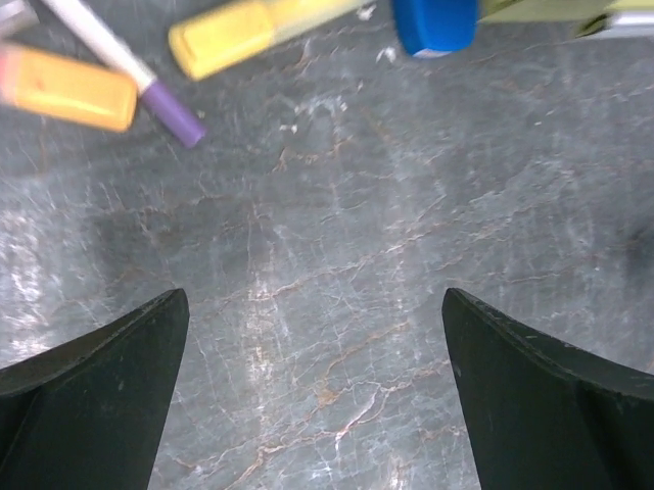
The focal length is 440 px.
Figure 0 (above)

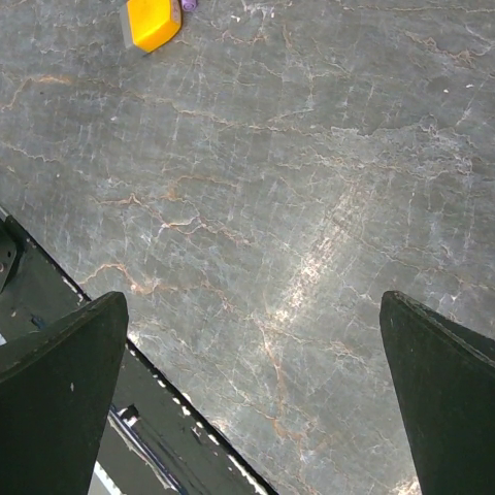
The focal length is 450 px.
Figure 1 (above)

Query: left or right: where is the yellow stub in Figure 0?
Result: Left
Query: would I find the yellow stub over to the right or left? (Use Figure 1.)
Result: Left
